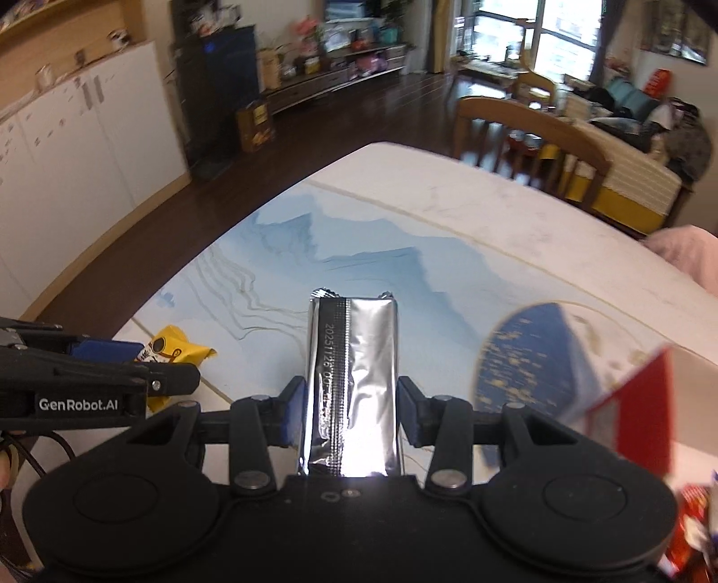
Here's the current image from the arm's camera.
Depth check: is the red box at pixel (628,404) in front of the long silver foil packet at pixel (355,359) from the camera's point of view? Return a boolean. false
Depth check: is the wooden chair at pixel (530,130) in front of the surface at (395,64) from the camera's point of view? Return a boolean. true
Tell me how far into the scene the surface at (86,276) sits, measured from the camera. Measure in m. about 1.369 m
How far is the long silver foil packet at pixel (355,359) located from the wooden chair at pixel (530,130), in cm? about 87.4 cm
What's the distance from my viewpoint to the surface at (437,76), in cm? about 364.9 cm
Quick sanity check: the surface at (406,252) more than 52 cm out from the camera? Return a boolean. false
